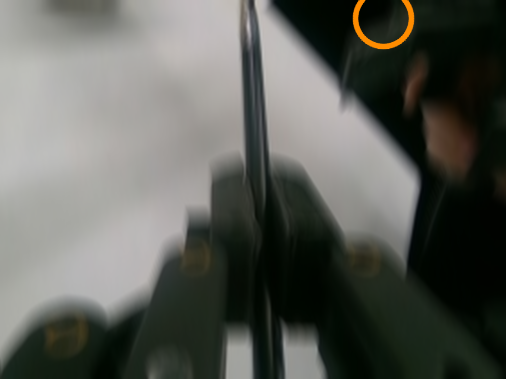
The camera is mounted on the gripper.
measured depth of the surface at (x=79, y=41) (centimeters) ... 22.0
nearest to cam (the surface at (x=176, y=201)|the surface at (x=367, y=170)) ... surface at (x=176, y=201)
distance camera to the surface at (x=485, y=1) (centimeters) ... 19.1
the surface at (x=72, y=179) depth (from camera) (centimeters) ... 16.8
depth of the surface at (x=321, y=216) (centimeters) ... 8.0
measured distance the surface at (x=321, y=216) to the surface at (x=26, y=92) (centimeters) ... 16.3
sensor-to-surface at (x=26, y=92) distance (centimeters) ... 17.5
